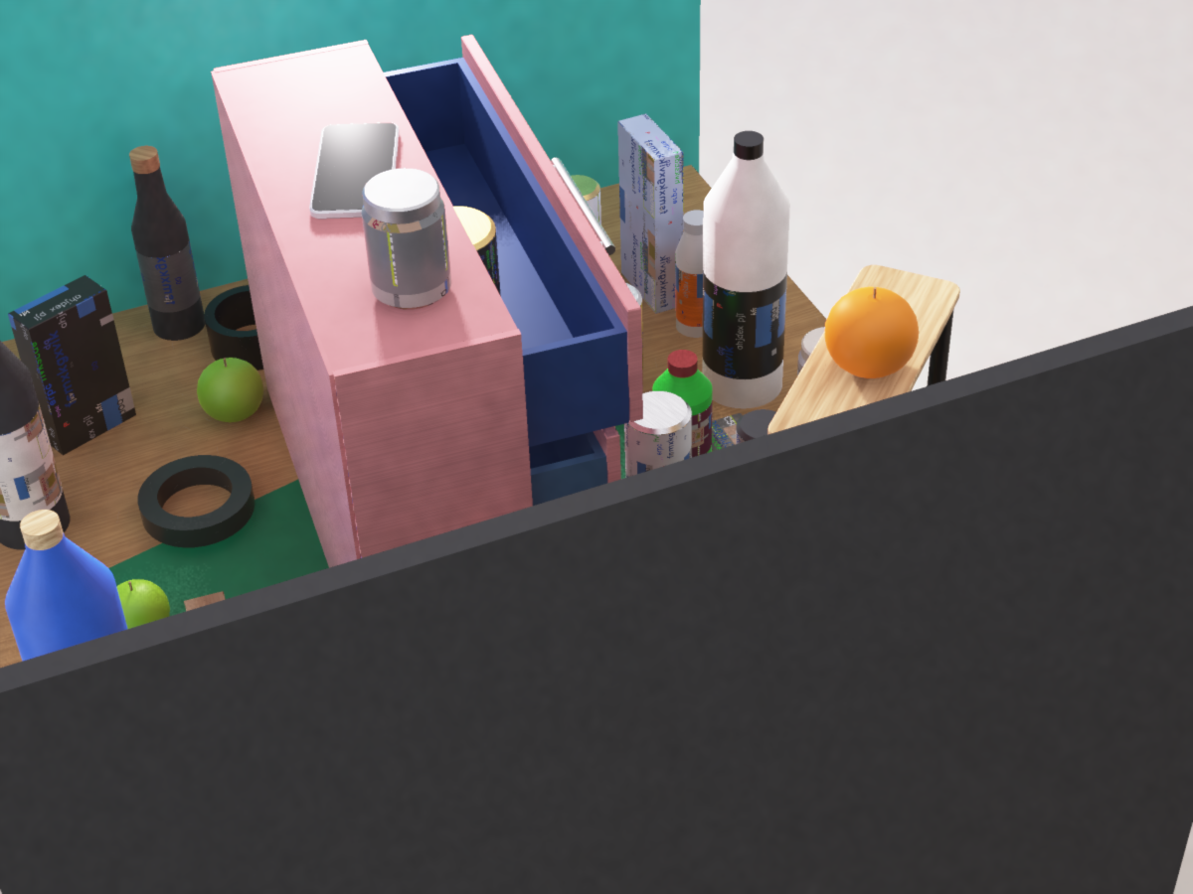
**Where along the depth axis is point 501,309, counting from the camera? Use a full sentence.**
Looking through the camera, point 501,309 is about 1.57 m away.

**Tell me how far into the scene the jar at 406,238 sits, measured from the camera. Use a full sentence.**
The jar at 406,238 appears at a camera distance of 1.52 m.

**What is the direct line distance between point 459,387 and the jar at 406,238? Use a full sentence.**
In the real scene, point 459,387 and the jar at 406,238 are separated by 0.13 m, point to point.

